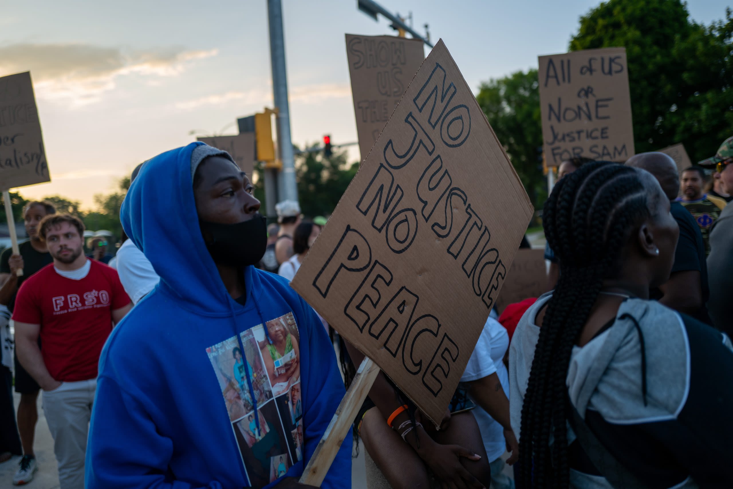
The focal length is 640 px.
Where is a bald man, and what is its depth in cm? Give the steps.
Pixel: (687, 249)
Endpoints: (658, 152), (698, 319)
Span in pixels = √((698 − 658)² + (319 − 152)²) = 172 px
True span ≈ 54.5 cm
Depth = focal length × true span / span in pixels = 640 × 54.5 / 172 = 202.8 cm
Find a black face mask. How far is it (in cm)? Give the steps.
Pixel: (236, 241)
Endpoints: (204, 241), (267, 241)
Span in pixels = 267 − 204 = 63 px
True span ≈ 14.0 cm
Depth = focal length × true span / span in pixels = 640 × 14.0 / 63 = 142.2 cm
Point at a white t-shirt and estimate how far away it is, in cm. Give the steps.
Pixel: (485, 369)
Endpoints: (490, 317), (490, 461)
Span in pixels = 461 − 317 = 144 px
True span ≈ 42.6 cm
Depth = focal length × true span / span in pixels = 640 × 42.6 / 144 = 189.3 cm
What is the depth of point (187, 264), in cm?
140.3
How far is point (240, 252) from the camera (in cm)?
143.4
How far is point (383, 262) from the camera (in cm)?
134.1
